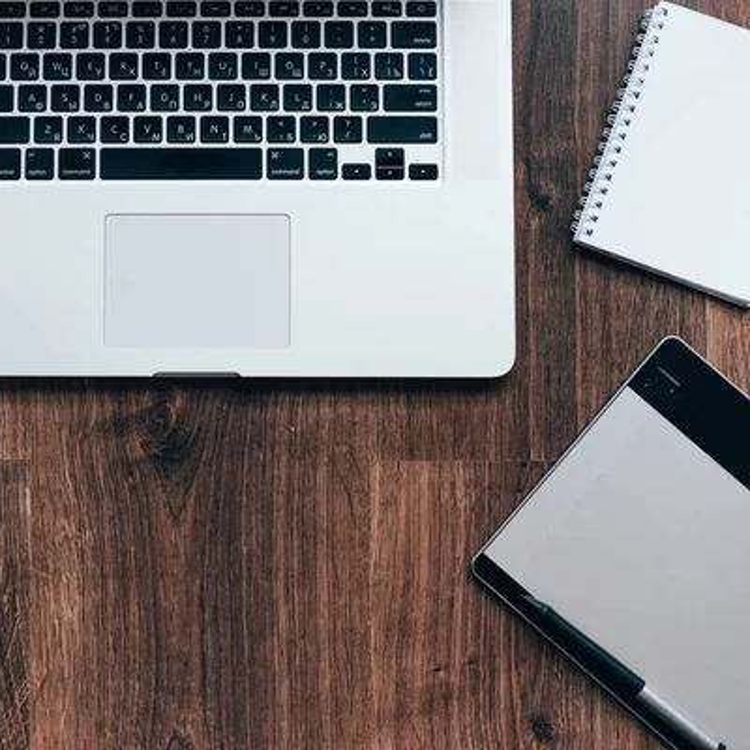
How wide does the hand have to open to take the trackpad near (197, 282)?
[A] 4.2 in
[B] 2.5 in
[A] 4.2 in

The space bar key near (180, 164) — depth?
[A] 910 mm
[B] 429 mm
[A] 910 mm

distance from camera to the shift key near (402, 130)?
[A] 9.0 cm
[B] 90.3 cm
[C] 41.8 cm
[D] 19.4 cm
[B] 90.3 cm

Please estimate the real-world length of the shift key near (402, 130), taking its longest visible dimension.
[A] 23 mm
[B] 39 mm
[B] 39 mm

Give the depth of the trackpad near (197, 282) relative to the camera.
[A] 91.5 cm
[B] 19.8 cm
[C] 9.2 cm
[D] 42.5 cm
[A] 91.5 cm

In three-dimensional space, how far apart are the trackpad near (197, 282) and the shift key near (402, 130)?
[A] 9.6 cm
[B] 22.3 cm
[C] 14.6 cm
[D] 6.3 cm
[C] 14.6 cm

